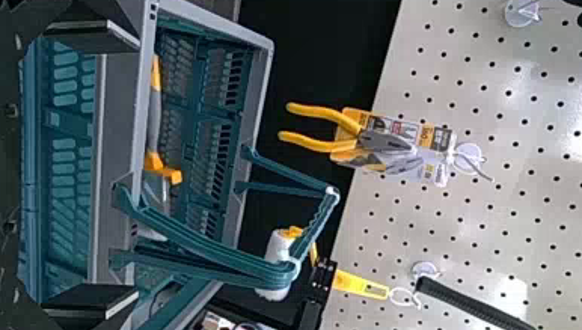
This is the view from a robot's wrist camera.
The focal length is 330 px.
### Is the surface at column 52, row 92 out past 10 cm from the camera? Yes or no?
Yes.

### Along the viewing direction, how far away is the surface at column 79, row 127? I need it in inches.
It's roughly 8.4 in from the lens.

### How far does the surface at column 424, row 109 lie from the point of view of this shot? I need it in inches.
Roughly 16.9 in.

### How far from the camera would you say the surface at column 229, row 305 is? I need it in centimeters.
I'd say 60.8 cm.

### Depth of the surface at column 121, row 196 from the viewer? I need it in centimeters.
Looks like 20.7 cm.

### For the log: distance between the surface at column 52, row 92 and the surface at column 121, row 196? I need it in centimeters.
roughly 8.6 cm

